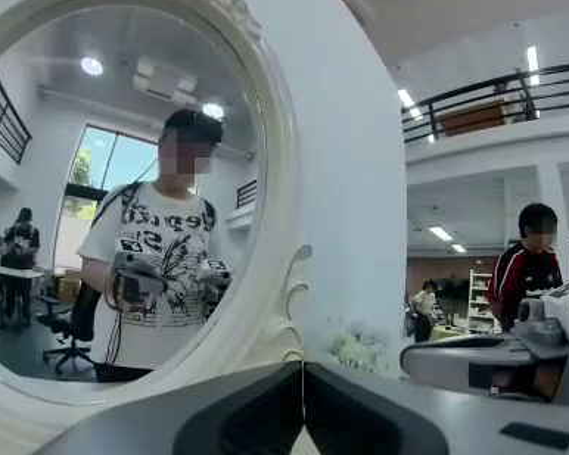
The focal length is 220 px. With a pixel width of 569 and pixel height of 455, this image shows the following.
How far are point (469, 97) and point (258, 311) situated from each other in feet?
14.068

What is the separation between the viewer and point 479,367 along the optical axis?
0.338 feet

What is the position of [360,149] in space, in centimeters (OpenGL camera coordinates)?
(20.2, 21.6, -57.5)

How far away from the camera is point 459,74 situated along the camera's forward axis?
2.813 meters

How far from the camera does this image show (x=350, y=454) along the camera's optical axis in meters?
0.058

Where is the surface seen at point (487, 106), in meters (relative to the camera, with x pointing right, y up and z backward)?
(2.702, 1.767, -2.209)

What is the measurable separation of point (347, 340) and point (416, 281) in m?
5.399

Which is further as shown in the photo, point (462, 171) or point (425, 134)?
point (425, 134)

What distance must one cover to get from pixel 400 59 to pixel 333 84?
4.299 metres

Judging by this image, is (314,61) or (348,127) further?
(348,127)

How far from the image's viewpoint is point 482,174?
210.0 centimetres

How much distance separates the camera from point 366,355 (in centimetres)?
30.5

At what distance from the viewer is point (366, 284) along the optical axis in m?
0.538

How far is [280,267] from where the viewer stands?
310mm

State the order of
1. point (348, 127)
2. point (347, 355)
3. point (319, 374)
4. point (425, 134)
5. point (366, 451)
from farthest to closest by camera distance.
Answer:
1. point (425, 134)
2. point (348, 127)
3. point (347, 355)
4. point (319, 374)
5. point (366, 451)

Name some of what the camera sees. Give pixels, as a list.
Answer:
- mirror (111, 215)

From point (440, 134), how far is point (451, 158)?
0.580 meters

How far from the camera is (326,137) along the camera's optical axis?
18.33 inches
